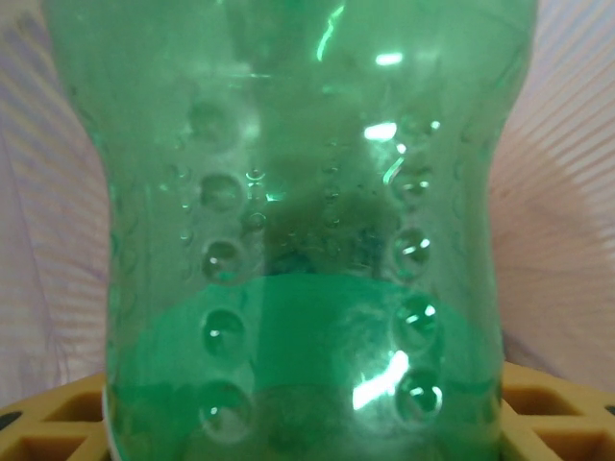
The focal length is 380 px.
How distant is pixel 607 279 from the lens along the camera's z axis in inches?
6.49

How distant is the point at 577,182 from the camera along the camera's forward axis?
0.17m

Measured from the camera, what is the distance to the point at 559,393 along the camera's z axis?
0.216ft

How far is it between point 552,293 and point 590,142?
8.4 centimetres

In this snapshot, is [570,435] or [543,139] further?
[543,139]

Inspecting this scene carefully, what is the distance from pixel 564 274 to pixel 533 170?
0.06m

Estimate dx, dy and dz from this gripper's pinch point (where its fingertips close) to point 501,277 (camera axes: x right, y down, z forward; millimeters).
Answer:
(125, -3, 144)

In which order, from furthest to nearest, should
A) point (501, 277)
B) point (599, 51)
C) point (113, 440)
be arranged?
1. point (501, 277)
2. point (599, 51)
3. point (113, 440)

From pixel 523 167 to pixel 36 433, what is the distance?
21.6 centimetres

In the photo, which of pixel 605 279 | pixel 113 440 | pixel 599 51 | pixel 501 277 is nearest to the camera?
pixel 113 440

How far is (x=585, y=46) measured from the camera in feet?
0.44

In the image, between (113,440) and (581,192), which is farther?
(581,192)

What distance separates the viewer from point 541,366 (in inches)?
8.33

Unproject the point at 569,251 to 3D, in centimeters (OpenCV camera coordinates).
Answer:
(13.0, 1.1, 18.2)

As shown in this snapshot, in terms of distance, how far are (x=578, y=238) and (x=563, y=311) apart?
0.04 m

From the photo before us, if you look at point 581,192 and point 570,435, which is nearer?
point 570,435

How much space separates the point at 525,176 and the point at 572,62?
6.6cm

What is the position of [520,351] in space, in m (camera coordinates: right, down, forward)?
(0.133, 0.076, 0.228)

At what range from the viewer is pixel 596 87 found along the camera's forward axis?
0.468 feet

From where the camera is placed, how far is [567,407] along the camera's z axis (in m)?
0.06

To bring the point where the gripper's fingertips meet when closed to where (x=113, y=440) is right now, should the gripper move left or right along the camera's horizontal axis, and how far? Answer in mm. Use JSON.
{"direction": "left", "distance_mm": 29}

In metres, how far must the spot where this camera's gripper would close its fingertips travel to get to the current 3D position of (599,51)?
0.15

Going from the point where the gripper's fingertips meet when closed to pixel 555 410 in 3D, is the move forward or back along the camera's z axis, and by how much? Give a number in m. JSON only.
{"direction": "back", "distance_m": 0.031}

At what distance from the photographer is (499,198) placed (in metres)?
0.22

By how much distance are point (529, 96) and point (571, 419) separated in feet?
0.49

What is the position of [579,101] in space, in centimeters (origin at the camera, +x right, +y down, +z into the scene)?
(11.2, -5.1, 15.0)

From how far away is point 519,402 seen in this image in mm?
70
